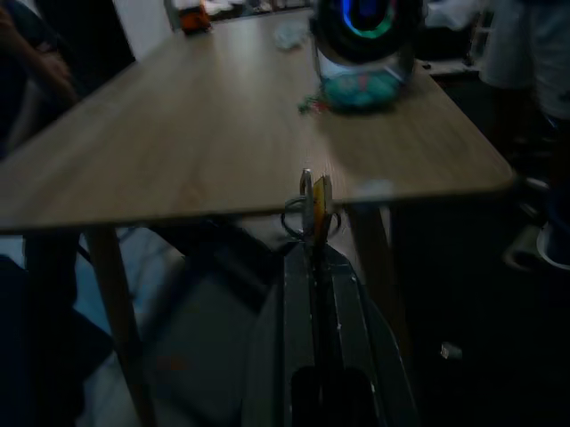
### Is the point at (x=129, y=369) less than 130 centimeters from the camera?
yes

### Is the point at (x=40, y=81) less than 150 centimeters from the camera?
yes

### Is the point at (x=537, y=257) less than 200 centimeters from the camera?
yes

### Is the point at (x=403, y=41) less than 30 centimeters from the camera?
no

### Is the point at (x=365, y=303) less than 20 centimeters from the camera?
yes

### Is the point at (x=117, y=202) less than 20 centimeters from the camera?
no

